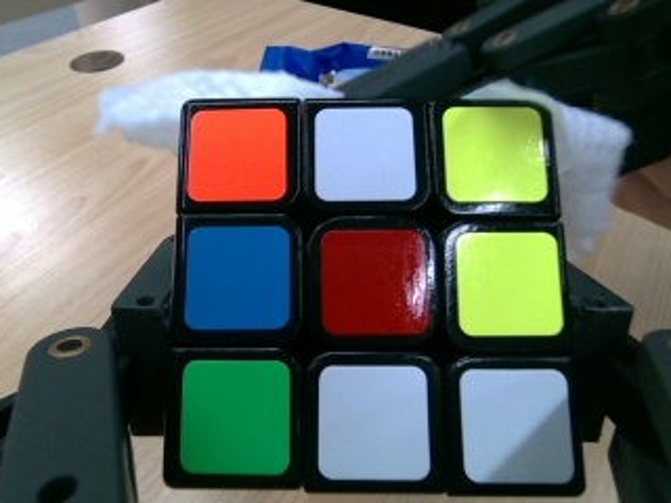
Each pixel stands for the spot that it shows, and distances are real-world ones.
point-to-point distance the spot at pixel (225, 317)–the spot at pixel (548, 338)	5cm
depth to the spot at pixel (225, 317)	7cm
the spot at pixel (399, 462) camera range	7cm
